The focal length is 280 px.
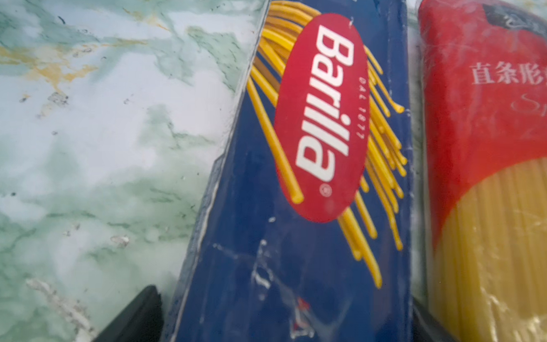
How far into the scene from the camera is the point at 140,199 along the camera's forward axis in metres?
0.117

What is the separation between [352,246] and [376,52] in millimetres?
75

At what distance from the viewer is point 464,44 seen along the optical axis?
0.129 meters

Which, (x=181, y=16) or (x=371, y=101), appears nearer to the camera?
(x=371, y=101)

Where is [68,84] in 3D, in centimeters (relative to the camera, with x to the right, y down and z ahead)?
(-10.2, -4.1, 13.4)

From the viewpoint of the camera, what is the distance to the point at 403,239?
7.9cm

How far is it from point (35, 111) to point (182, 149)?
72mm

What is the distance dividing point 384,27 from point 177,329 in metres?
0.125

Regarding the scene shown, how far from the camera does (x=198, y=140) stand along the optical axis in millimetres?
130

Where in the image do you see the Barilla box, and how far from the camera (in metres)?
(324, 114), 0.092 metres

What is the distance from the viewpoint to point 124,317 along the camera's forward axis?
3.19 inches

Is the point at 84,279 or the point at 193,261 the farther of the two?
the point at 84,279

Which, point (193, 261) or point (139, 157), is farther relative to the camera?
point (139, 157)

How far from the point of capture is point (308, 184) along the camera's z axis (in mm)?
80

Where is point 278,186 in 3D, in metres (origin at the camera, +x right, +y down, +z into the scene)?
(0.002, 0.004, 0.078)

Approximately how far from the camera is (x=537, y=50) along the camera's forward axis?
0.122m

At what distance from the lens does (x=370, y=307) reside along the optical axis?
0.227 feet

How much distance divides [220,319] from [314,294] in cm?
2.2
